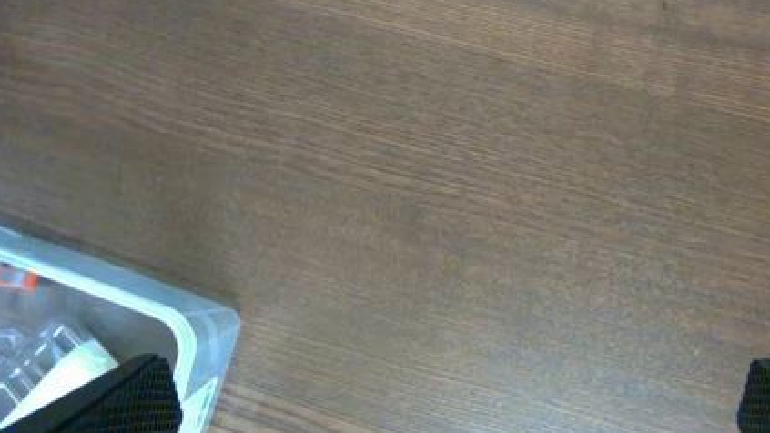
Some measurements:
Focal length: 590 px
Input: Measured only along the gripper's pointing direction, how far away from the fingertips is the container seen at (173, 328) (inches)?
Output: 5.5in
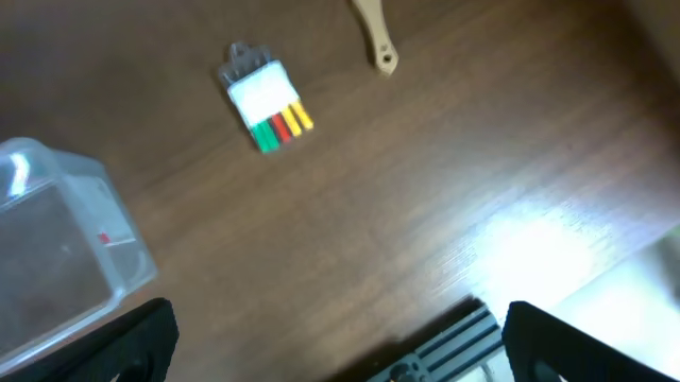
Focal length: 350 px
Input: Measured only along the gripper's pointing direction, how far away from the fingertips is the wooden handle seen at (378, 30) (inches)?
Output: 14.8in
